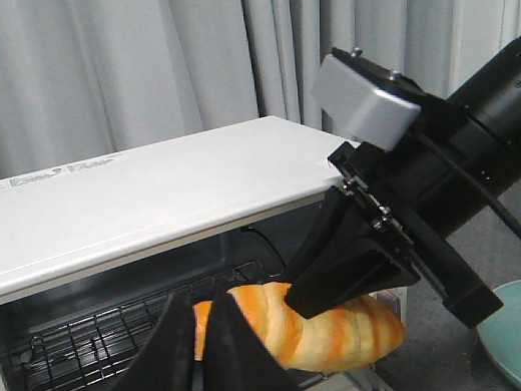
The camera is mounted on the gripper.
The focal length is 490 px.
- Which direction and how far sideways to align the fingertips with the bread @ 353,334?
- 3.5 inches right.
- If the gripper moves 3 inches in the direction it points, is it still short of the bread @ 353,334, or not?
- Yes.
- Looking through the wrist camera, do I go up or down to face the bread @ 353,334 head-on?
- Down.
